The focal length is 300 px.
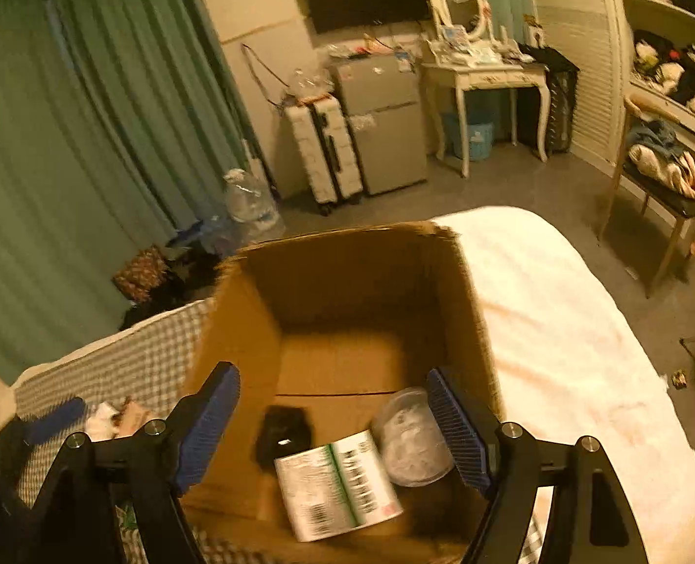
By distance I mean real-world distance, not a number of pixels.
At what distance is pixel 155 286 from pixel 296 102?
4.035ft

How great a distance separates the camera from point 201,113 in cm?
147.9

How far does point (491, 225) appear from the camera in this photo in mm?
461

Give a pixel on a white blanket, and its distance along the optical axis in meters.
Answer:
(555,311), 0.326 meters

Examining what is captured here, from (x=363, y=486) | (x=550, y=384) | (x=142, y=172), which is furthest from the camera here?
(x=142, y=172)

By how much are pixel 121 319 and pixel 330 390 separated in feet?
4.91

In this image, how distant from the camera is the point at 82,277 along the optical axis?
102.4 cm

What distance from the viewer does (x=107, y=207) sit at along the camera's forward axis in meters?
1.32

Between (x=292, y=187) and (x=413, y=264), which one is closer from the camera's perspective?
(x=413, y=264)

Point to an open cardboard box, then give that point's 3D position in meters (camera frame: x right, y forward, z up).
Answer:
[470,302], at (0.096, 0.222, -0.016)

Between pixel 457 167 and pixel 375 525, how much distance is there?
6.287ft

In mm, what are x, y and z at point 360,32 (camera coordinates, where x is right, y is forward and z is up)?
(96, 1307, 1445)

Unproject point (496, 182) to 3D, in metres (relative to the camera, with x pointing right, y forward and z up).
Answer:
(0.872, 1.551, 0.579)

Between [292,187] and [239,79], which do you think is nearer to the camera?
[239,79]

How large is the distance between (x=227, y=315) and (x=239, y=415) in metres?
0.10

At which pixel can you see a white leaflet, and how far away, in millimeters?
(337, 483), 187 millimeters

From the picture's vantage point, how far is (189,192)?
1.80 m

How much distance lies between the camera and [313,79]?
4.147 ft

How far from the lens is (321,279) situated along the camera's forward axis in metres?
0.33

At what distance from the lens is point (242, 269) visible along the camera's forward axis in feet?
1.02
